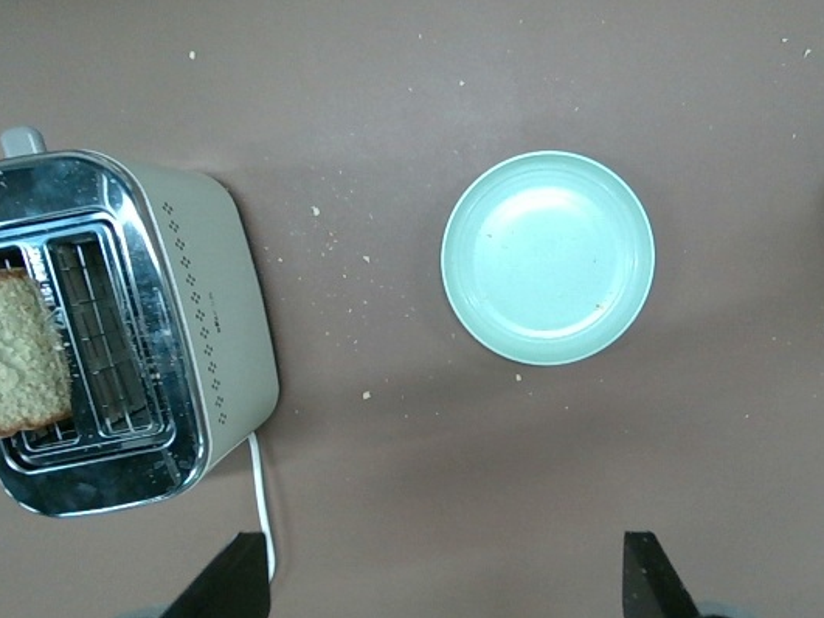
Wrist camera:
Prompt: Turning the picture 90 degrees clockwise into portrait, which half would hold the blue plate located at [548, 239], the top or bottom?
Response: bottom

Prompt: If this photo were flipped vertically, would the toaster located at [134, 249] appear on the right or left side of the gripper?
Response: left

Prompt: If the toaster located at [134, 249] were pushed sideways toward the image's nearest edge, would it go left or right?
Response: left

